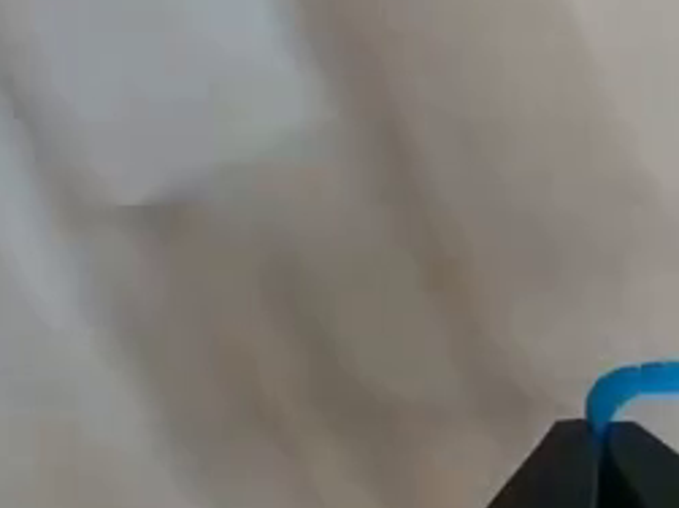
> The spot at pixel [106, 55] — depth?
I'd say 5.5 in.
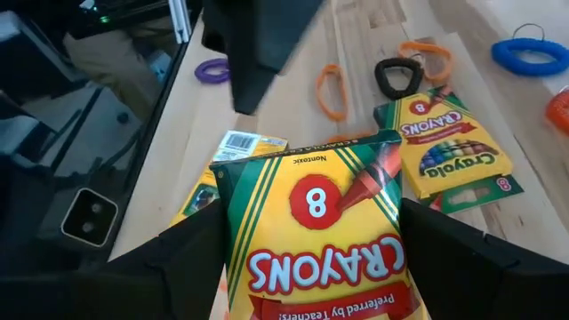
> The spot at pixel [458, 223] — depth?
I'd say 3.2 in.
